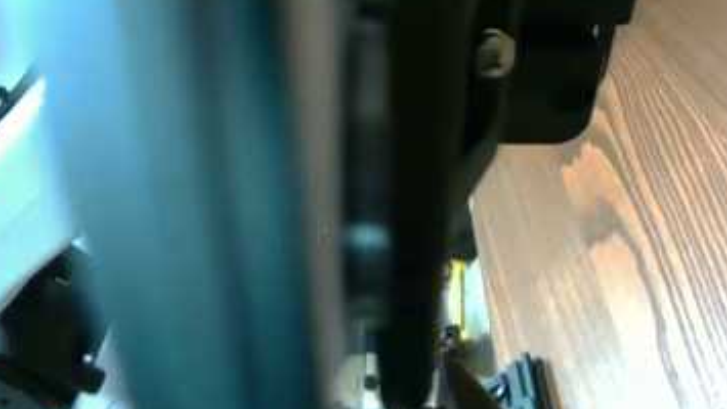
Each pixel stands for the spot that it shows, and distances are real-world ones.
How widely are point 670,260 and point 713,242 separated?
0.038 meters

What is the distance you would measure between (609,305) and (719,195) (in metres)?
0.126

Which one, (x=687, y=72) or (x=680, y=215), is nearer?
(x=680, y=215)

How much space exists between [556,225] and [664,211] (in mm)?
138

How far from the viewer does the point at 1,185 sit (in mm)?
274

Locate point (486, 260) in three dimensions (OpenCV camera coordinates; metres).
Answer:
(0.140, 0.062, 0.765)

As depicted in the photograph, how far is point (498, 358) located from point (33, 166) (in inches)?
20.01

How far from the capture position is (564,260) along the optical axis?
64.1 cm

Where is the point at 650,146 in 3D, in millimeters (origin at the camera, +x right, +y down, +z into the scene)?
(258, -53, 595)

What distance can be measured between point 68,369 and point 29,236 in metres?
0.096

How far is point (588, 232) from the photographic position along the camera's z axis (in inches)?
24.56

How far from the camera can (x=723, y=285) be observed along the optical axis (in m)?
0.468

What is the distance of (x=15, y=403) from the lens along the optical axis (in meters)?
0.344

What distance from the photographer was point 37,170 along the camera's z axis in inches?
10.74

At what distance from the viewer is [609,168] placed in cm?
63.4

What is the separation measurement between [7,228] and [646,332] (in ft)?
1.453

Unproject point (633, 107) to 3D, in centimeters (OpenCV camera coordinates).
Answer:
(26.3, -9.5, 63.9)

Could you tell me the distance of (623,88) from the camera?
66.6 cm

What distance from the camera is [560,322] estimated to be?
0.609 m
